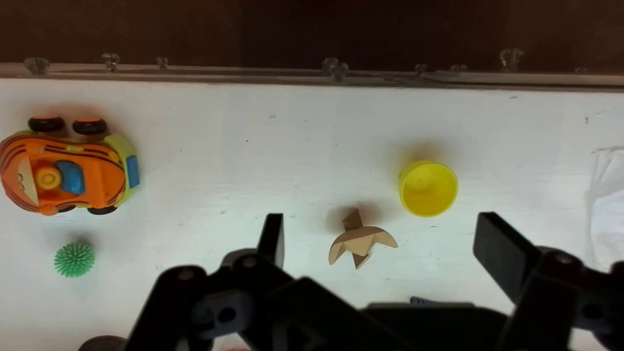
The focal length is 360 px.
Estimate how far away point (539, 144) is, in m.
0.383
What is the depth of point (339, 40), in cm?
114.5
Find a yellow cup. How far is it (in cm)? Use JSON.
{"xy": [427, 179], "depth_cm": 37.2}
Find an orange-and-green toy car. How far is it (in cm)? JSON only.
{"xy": [64, 173], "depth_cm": 34.3}
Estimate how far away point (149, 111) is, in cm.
37.1
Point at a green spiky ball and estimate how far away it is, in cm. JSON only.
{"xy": [74, 259], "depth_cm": 39.7}
